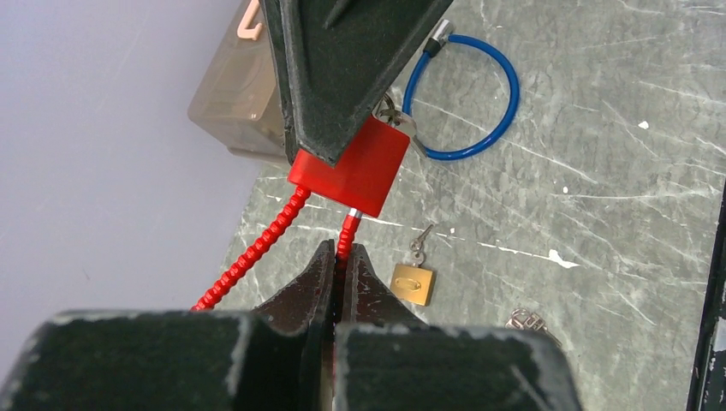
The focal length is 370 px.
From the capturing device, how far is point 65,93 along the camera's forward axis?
511mm

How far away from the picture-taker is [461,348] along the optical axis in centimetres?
3.3

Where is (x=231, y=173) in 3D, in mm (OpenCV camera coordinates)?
(-257, -68, 727)

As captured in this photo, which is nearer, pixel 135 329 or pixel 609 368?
pixel 135 329

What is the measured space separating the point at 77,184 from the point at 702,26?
827mm

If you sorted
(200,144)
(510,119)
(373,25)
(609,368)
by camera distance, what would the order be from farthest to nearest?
(200,144) → (510,119) → (609,368) → (373,25)

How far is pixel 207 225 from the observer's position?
0.71 metres

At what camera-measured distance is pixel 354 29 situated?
106 mm

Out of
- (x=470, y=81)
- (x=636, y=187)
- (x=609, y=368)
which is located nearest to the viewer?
(x=609, y=368)

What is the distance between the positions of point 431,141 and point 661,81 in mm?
280

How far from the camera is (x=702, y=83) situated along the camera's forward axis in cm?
39.2

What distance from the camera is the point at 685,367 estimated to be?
1.068 ft

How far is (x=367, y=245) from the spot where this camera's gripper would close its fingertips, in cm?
41.2

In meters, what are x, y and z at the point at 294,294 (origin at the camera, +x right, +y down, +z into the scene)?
(-0.017, 0.021, 0.091)

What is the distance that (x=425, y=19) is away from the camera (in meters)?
0.11

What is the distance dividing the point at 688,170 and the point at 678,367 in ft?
0.63

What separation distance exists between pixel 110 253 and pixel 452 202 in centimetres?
54.0

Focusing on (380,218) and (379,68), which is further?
(380,218)

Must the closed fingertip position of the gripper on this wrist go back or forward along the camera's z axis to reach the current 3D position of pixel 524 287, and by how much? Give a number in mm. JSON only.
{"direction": "forward", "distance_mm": 270}

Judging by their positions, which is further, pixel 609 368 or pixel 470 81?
pixel 470 81

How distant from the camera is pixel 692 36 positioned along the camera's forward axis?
1.354 feet

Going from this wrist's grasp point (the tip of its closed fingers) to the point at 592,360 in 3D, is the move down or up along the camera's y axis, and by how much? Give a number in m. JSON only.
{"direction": "down", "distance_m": 0.133}

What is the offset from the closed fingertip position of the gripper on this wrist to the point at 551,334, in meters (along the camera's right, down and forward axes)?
(0.207, 0.116, 0.239)

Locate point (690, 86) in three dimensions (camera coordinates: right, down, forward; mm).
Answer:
(356, -131, 397)

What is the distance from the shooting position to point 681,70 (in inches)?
16.02

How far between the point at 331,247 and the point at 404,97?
52.1cm

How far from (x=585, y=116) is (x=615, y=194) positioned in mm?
107
